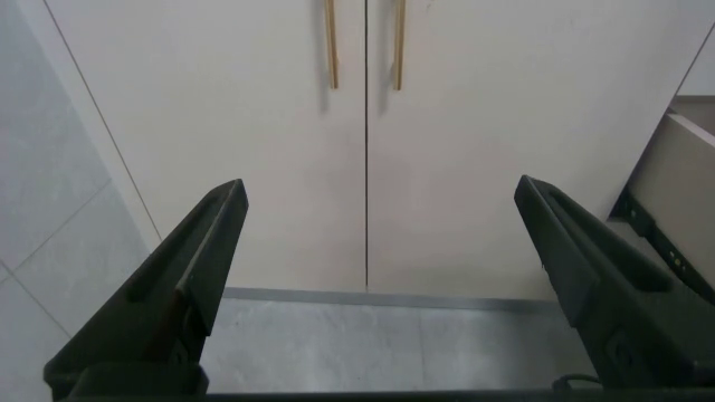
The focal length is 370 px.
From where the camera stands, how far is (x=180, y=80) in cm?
50.7

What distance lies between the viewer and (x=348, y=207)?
2.096ft

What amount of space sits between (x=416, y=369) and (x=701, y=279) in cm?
51.6

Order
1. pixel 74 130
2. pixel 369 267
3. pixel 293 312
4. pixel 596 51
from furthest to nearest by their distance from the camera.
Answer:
pixel 293 312
pixel 369 267
pixel 74 130
pixel 596 51

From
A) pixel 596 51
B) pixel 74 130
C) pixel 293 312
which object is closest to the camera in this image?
pixel 596 51

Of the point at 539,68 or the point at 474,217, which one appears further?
the point at 474,217

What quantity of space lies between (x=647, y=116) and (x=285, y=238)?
60.3 centimetres

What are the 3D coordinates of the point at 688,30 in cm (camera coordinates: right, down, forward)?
(39.7, -21.0, 42.8)

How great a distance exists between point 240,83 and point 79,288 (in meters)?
0.415

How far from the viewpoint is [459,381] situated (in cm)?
75.8

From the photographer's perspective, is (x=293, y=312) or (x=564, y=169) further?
(x=293, y=312)

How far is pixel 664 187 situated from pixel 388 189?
39.8 centimetres

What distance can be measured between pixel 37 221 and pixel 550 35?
2.354 ft

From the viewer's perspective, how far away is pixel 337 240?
2.280ft

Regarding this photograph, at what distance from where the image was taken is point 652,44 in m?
0.439

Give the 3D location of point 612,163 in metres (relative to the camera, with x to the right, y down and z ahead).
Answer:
(0.390, -0.066, 0.546)

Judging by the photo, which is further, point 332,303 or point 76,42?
point 332,303

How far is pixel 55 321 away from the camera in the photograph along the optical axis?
1.740 ft

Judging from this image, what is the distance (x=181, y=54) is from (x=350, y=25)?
23.0 centimetres

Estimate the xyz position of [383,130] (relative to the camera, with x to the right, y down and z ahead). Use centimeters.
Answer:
(4.1, -11.3, 53.7)

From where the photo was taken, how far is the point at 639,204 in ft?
1.846

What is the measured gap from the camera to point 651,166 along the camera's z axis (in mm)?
538

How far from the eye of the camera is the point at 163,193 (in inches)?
25.25
